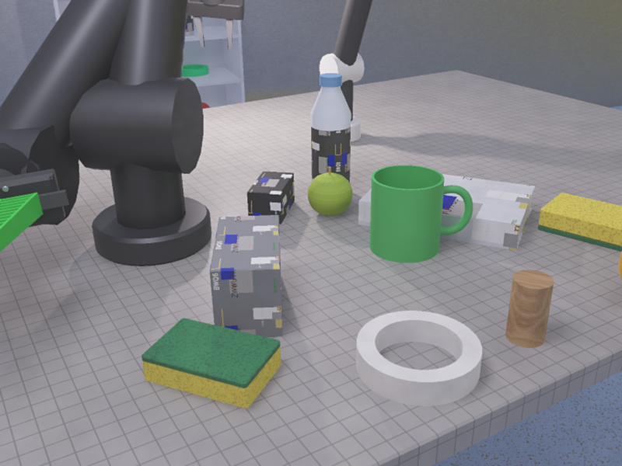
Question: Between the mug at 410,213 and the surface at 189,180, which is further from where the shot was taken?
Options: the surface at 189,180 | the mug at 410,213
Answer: the surface at 189,180

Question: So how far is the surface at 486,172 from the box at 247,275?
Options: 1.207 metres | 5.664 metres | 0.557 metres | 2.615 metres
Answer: 0.557 metres

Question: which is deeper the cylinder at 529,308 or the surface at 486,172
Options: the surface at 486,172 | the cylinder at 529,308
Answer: the surface at 486,172

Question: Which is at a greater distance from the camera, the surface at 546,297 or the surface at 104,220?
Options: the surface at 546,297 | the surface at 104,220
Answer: the surface at 104,220

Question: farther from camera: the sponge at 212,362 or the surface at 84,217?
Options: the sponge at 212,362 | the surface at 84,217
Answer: the surface at 84,217

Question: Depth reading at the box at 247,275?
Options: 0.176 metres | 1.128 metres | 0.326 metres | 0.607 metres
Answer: 0.607 metres

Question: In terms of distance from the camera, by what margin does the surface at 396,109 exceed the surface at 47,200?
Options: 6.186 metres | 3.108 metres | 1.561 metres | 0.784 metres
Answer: 0.784 metres

